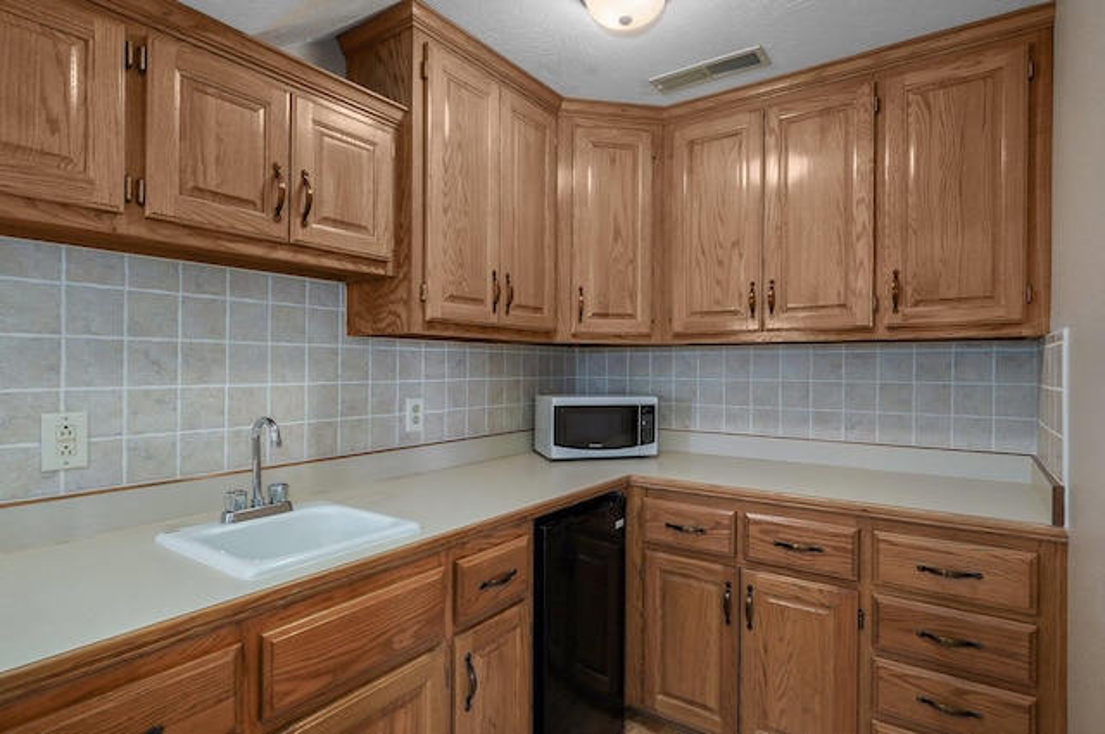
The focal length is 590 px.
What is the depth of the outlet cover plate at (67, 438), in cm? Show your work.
Endpoints: (63, 412), (63, 470)
Actual size: about 12.8 cm
Size in the image = 470 - 412 = 58 px
Depth = focal length * actual size / size in the image = 590 * 12.8 / 58 = 130.2 cm
